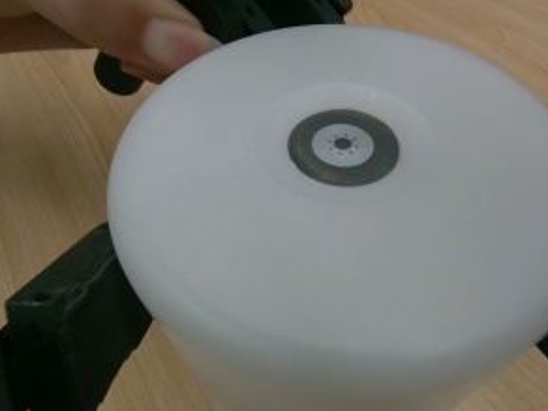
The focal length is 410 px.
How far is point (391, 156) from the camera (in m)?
0.063
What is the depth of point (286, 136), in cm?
6.6
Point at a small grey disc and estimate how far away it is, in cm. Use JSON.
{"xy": [342, 147], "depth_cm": 6.4}
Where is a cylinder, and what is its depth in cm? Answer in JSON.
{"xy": [348, 261], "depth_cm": 5.1}
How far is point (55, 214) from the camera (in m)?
0.217
